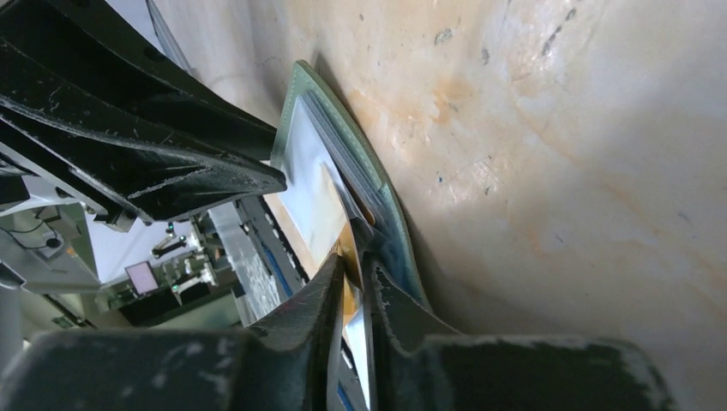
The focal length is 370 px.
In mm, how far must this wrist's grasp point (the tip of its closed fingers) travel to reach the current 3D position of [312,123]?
57

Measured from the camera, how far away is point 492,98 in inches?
3.06

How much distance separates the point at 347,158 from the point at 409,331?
0.253ft

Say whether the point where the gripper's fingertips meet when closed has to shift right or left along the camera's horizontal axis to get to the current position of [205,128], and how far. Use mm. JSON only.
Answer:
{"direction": "left", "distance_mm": 79}

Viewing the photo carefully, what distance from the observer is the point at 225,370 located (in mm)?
39

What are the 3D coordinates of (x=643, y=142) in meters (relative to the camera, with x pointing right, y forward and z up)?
(0.043, 0.056, 0.010)

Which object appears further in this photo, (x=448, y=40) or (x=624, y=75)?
(x=448, y=40)

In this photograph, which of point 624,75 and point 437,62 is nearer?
point 624,75

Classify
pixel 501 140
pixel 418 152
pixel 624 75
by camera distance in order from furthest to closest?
pixel 418 152, pixel 501 140, pixel 624 75

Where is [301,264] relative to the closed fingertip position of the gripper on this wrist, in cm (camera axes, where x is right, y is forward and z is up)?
(-4.5, 14.1, -2.3)

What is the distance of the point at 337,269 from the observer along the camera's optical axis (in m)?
0.130

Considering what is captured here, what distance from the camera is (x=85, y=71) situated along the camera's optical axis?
0.169 m

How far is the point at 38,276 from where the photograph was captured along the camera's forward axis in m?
0.740

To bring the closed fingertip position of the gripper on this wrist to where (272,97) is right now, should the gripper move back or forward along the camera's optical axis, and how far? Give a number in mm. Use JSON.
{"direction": "forward", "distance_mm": 57}

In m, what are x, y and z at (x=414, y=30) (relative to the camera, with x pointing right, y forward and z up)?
(0.012, 0.091, 0.044)

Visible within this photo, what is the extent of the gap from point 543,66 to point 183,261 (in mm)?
3747

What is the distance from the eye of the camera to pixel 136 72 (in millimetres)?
171

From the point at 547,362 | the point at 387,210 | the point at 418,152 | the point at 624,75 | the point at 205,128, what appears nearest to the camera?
the point at 547,362

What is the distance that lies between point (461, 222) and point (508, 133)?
0.031m

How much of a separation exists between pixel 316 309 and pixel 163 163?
0.429ft

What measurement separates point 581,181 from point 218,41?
27.9cm

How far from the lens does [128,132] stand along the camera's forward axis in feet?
0.507

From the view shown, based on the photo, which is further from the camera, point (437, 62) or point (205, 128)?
point (205, 128)

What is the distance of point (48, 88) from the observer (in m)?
0.143

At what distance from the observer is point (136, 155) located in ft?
0.576

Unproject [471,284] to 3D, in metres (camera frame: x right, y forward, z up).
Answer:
(0.031, 0.107, -0.022)

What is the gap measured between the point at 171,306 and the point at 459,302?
19.289ft
